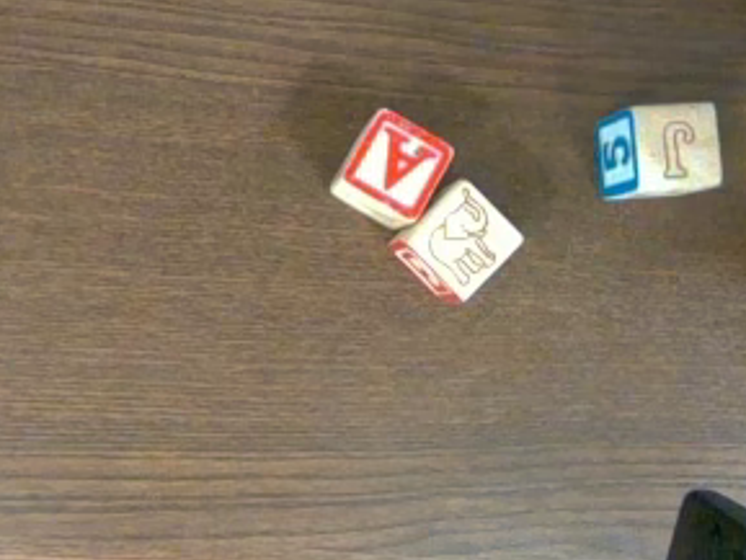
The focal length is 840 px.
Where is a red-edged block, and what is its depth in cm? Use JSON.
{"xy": [393, 171], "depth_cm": 28.6}
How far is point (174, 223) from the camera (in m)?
0.31
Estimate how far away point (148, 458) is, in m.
0.30
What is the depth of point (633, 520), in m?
0.31
